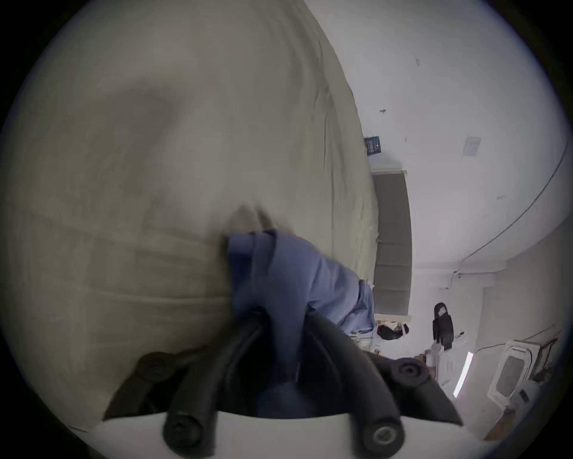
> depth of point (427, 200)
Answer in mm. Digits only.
1516
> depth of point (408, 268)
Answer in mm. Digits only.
930
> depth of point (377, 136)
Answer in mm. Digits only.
1038
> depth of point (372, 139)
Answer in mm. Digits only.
1080
